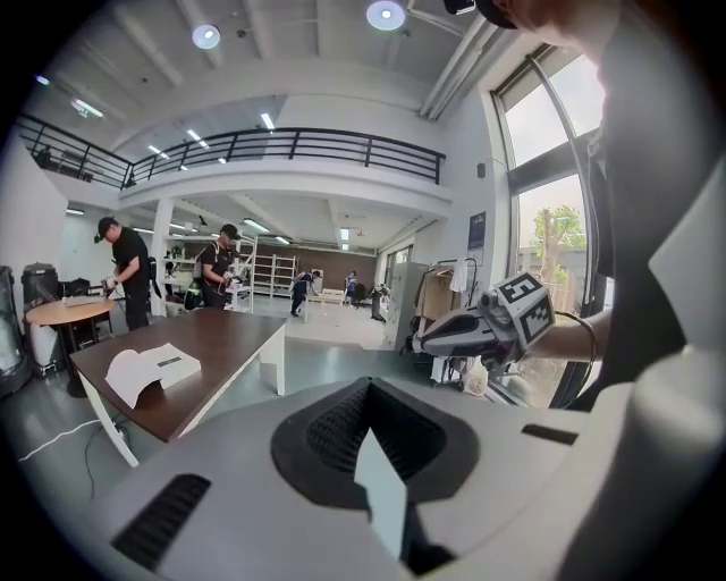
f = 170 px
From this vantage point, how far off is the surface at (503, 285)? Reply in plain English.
From the lens, the surface at (503, 285) is about 24.1cm away.

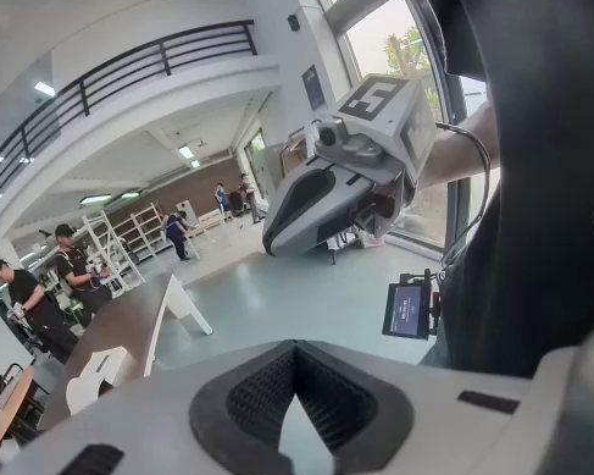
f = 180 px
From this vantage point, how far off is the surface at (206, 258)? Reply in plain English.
From the lens, the surface at (206, 258) is about 385.4cm away.

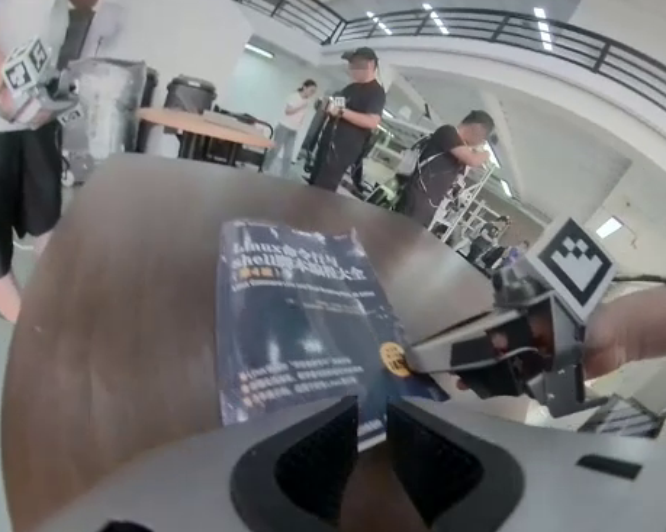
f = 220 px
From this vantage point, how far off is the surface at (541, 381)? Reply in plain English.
From the lens, the surface at (541, 381) is about 11.2cm away.

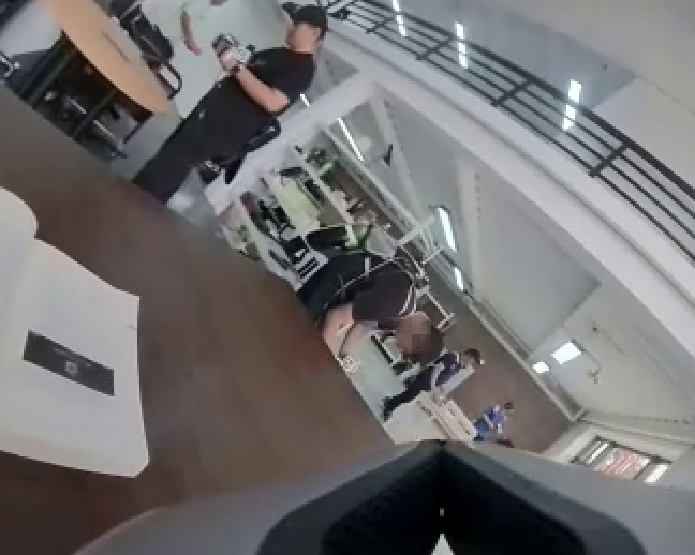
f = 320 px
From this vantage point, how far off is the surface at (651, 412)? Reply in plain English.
From the lens, the surface at (651, 412) is about 273.1cm away.

